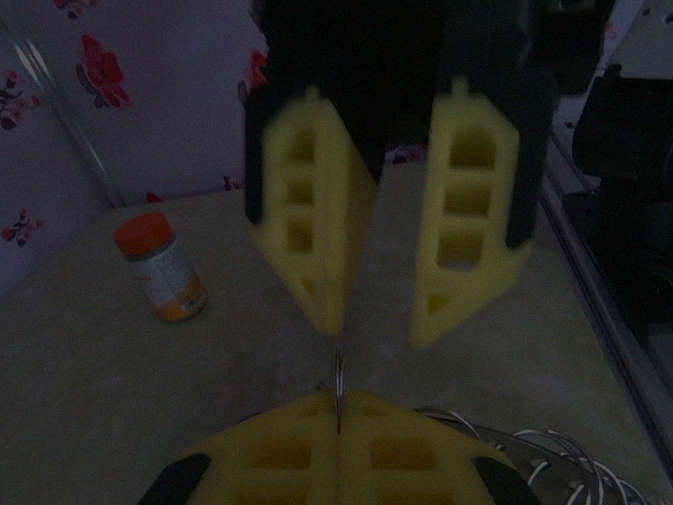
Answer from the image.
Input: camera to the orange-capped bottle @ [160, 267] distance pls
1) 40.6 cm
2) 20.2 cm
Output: 1
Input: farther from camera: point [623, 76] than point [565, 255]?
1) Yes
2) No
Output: 2
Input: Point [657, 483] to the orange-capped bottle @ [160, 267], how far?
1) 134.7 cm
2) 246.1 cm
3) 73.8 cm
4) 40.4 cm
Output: 4
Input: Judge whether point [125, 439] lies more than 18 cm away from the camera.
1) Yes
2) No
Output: 1
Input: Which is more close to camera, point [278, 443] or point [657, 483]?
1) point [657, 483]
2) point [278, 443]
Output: 2
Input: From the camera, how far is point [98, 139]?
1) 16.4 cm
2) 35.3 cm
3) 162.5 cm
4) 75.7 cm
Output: 4
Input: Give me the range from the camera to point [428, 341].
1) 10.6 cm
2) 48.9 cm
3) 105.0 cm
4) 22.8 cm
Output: 1
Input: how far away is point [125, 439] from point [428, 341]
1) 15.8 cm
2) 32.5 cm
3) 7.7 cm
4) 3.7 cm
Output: 2
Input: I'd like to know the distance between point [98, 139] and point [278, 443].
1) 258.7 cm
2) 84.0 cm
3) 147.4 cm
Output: 2
